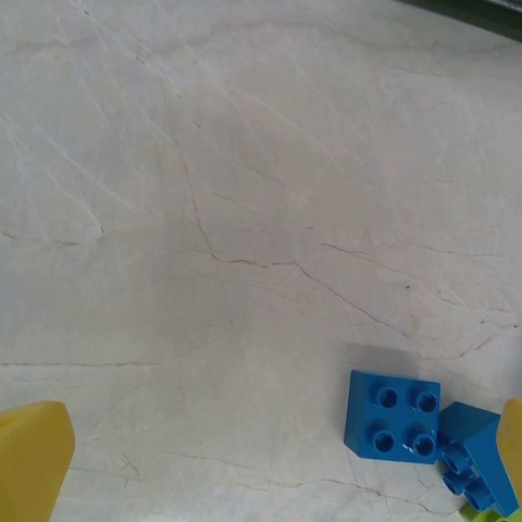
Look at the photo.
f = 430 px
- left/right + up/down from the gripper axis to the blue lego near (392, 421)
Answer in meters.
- Right 0.042 m; down 0.054 m.
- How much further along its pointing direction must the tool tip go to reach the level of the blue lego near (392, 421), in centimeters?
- ~5.2 cm.
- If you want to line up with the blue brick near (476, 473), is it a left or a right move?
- Right.
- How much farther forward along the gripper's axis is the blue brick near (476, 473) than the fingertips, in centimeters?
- ~4.3 cm.
